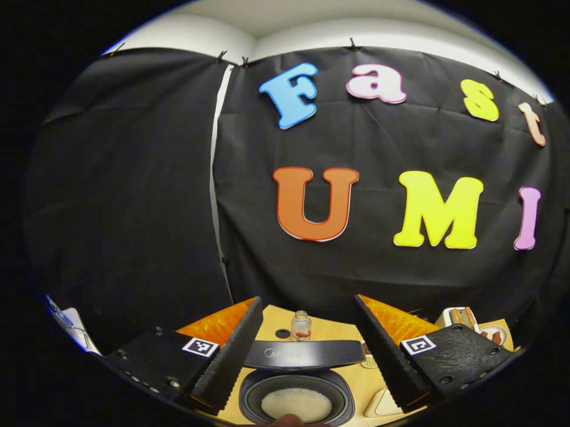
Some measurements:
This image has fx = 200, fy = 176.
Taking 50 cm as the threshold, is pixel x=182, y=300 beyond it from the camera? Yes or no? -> Yes
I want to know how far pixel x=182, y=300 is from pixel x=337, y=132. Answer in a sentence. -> The distance separating pixel x=182, y=300 and pixel x=337, y=132 is roughly 102.0 cm.
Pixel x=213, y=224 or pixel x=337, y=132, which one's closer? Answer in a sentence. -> From the camera's viewpoint, the closer of pixel x=337, y=132 and pixel x=213, y=224 is pixel x=337, y=132.
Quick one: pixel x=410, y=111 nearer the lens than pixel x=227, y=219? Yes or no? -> Yes
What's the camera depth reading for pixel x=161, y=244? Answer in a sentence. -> The image puts pixel x=161, y=244 at a depth of 64.3 cm.
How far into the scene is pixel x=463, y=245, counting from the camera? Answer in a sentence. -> The image puts pixel x=463, y=245 at a depth of 43.0 cm.
